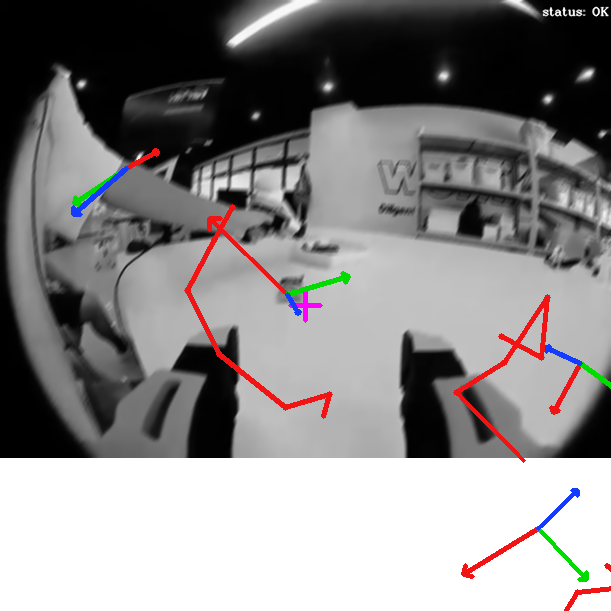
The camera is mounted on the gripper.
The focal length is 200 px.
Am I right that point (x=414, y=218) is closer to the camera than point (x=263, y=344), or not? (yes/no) no
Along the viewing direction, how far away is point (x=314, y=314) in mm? 246
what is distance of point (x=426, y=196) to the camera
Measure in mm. 2304
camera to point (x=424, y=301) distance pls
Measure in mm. 274
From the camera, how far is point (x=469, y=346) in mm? 149
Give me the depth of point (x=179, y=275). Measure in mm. 337
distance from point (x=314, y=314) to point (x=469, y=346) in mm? 196
